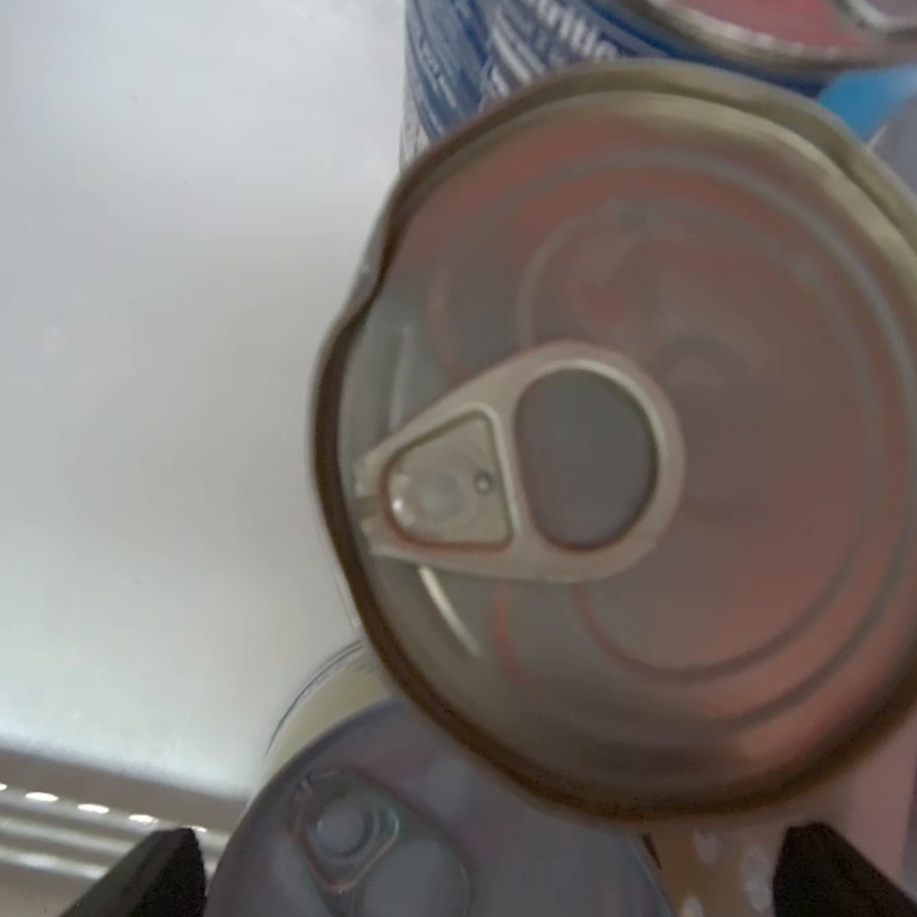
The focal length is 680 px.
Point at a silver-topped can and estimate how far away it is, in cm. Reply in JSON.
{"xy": [656, 399], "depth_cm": 7.1}
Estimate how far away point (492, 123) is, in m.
0.07
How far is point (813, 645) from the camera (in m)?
0.07
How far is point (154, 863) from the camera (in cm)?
8.6
